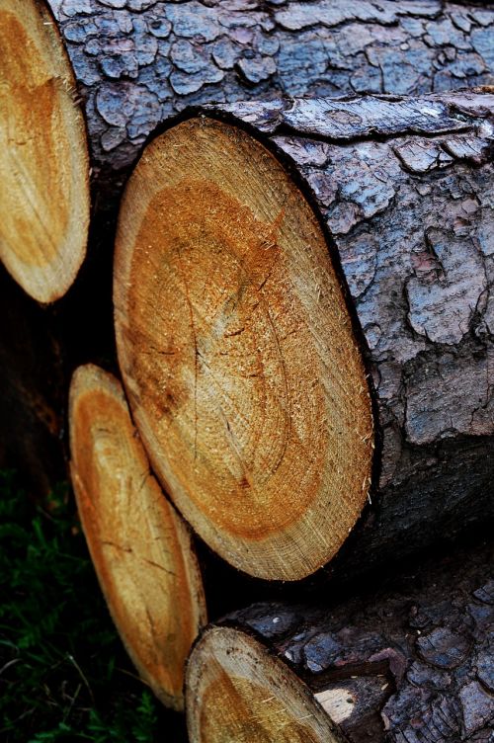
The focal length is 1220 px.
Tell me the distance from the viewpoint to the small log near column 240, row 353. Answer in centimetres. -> I'd estimate 74.1 centimetres.
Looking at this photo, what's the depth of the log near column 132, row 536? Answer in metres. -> The depth is 0.955 metres.
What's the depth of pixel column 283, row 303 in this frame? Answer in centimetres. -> Somewhere near 69.9 centimetres.
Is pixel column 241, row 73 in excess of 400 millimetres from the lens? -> yes
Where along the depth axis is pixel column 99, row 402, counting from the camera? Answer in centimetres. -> The camera is 95.8 centimetres from pixel column 99, row 402.
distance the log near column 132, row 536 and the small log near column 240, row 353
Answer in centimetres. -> Straight line: 26.9 centimetres.
